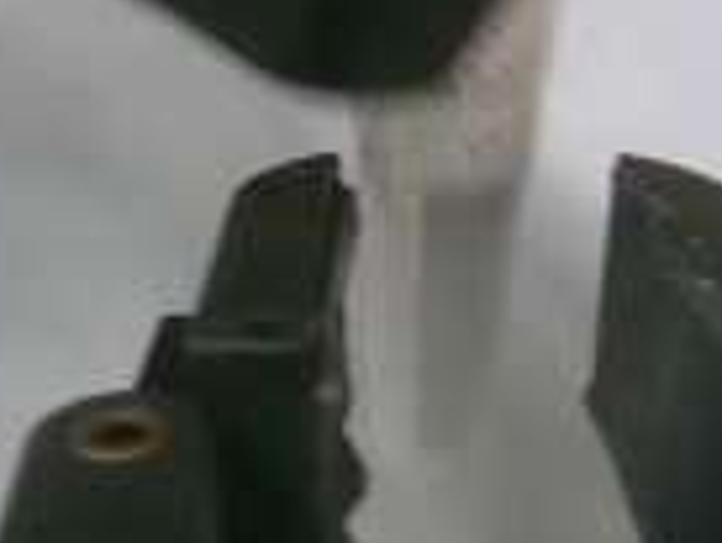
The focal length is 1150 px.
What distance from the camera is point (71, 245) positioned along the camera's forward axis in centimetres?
25.8

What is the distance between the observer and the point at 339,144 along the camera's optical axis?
27.3 cm

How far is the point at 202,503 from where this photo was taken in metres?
0.066

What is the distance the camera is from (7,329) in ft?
0.808

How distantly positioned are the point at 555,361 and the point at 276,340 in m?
0.167

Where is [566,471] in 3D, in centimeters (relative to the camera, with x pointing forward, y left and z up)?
(22.3, -3.9, -3.8)

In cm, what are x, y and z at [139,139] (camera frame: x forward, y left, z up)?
(27.4, 5.3, 3.2)

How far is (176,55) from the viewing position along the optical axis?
0.949 ft

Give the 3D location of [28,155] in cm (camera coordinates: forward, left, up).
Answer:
(27.3, 7.9, 2.8)

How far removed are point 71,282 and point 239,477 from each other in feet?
0.599

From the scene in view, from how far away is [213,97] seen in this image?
0.280m

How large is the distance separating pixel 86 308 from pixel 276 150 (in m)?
0.058

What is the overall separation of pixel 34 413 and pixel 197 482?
0.177m

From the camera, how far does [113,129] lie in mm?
277

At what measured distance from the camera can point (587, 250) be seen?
250mm

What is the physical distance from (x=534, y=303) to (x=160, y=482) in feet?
0.599

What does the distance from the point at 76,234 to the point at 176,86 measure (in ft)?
0.158

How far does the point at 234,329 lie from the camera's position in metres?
0.078
